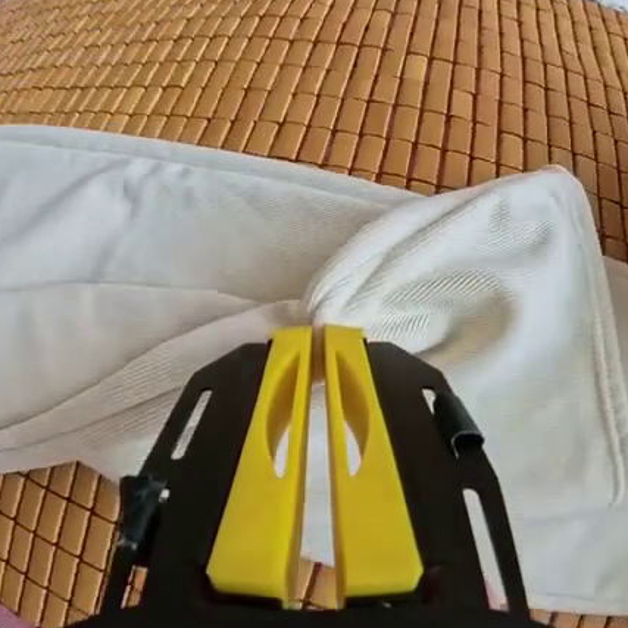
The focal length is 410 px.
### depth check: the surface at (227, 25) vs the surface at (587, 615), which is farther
the surface at (227, 25)

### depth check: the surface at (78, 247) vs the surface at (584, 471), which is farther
the surface at (78, 247)

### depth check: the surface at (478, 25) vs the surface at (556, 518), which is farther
the surface at (478, 25)

